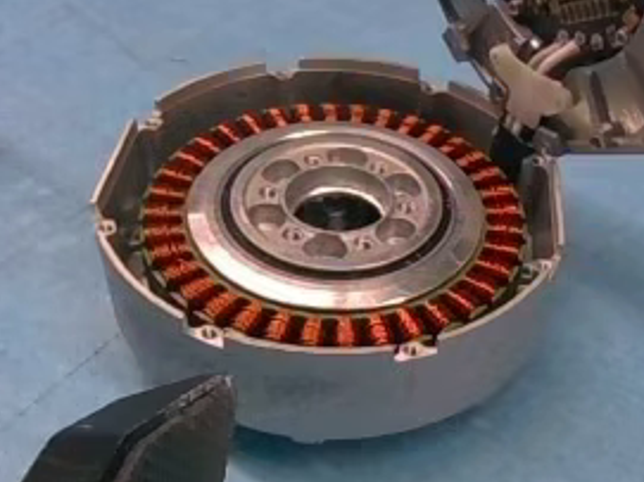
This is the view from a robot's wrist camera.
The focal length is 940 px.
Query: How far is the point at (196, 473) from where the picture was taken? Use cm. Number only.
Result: 9.2
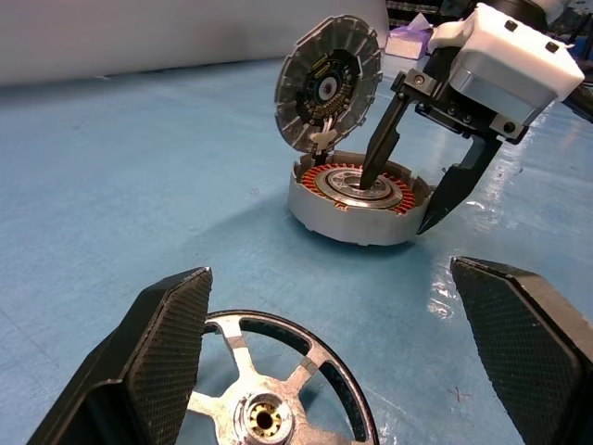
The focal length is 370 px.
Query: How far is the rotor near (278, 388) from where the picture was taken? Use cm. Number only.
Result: 12.2
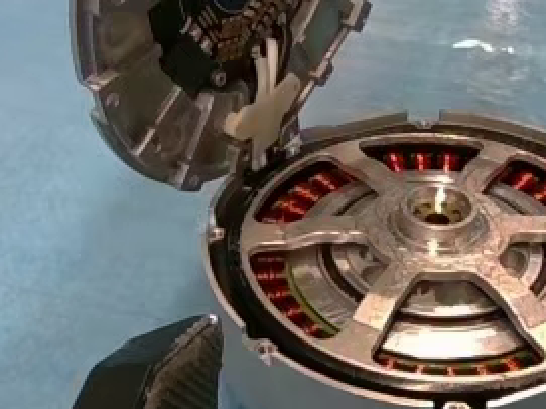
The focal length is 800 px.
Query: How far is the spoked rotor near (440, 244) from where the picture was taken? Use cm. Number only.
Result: 15.3
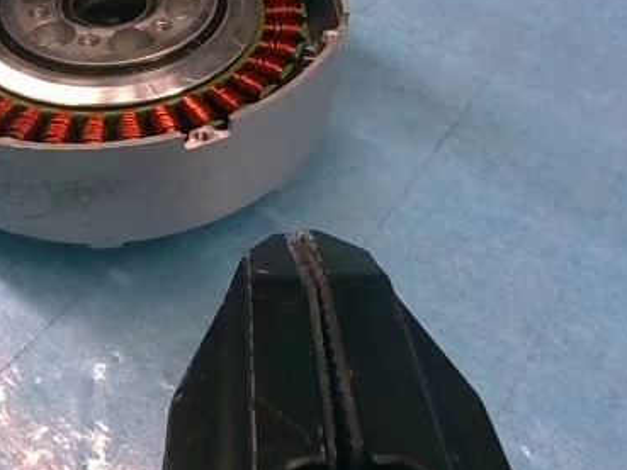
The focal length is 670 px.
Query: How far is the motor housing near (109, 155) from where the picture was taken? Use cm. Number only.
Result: 10.8
